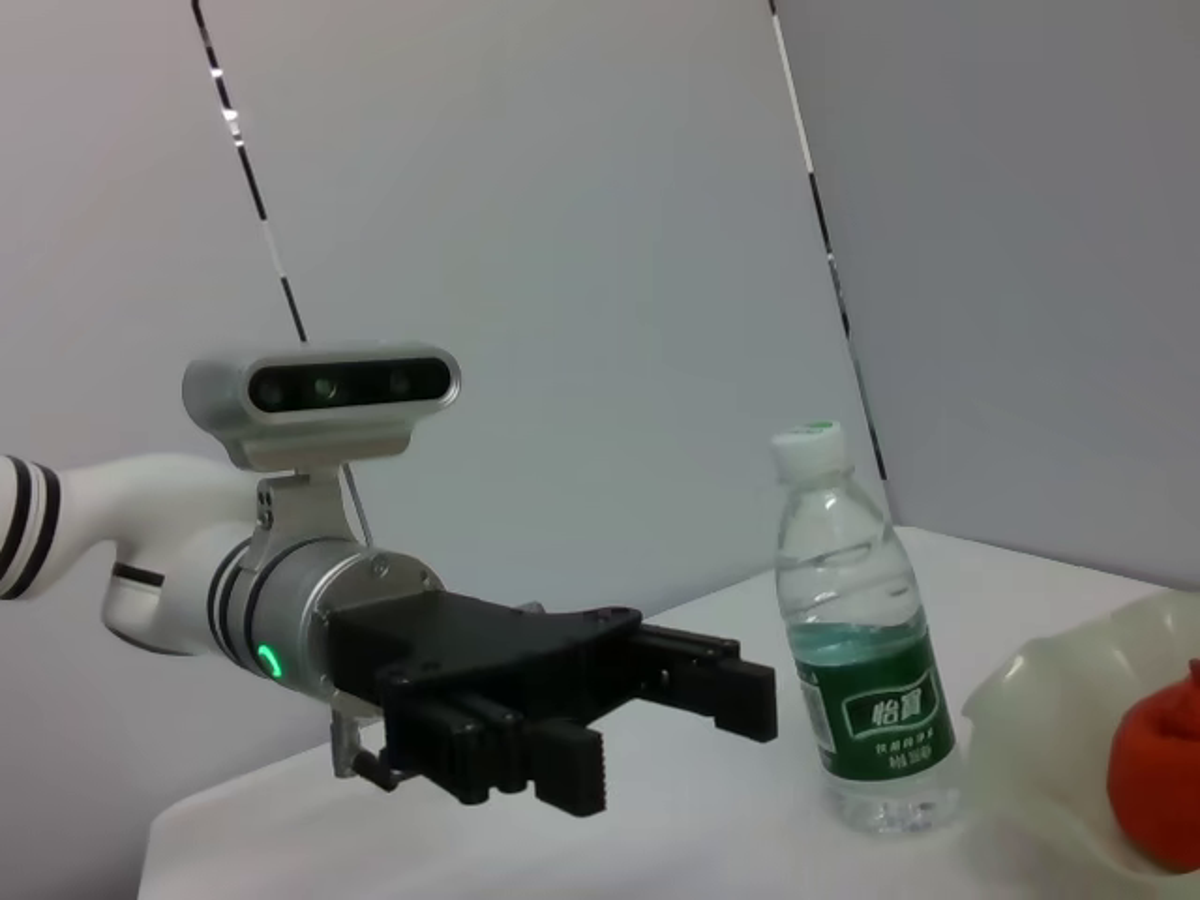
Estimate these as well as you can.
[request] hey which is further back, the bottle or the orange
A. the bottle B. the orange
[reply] A
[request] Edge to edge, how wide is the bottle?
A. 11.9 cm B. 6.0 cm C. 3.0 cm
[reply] B
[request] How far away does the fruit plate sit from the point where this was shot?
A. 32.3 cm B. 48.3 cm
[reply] B
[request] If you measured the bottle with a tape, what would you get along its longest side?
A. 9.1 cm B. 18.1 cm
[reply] B
